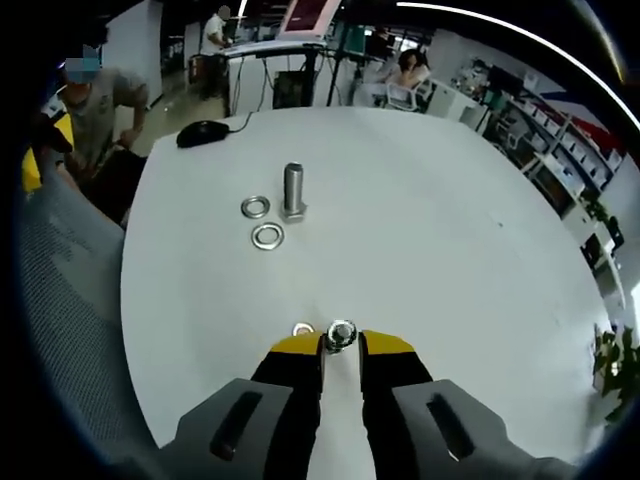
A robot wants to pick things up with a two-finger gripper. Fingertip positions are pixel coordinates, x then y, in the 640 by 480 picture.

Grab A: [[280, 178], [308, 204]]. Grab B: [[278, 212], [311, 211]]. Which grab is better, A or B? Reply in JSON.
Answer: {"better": "A", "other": "misses"}

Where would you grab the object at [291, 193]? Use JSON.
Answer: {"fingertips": [[278, 192], [308, 190]]}

